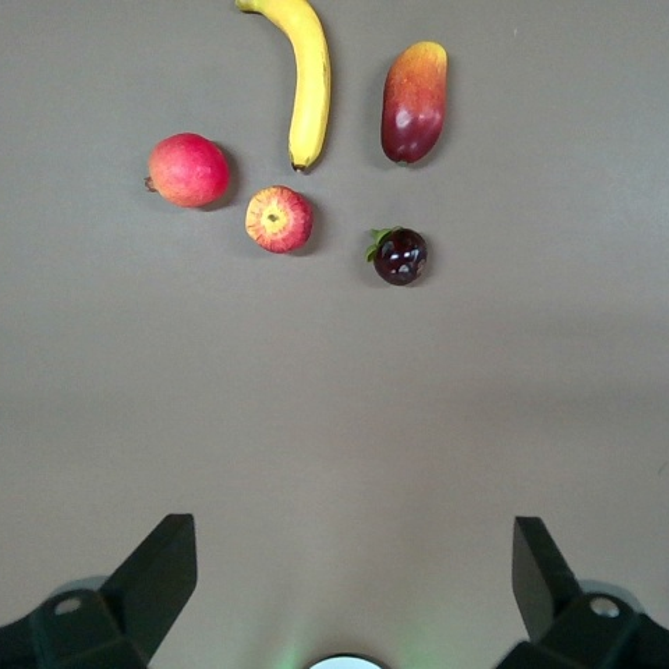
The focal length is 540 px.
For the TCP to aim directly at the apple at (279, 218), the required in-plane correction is 10.2 cm to the left and 15.3 cm up.
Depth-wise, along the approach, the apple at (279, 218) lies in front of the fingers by 40.4 cm.
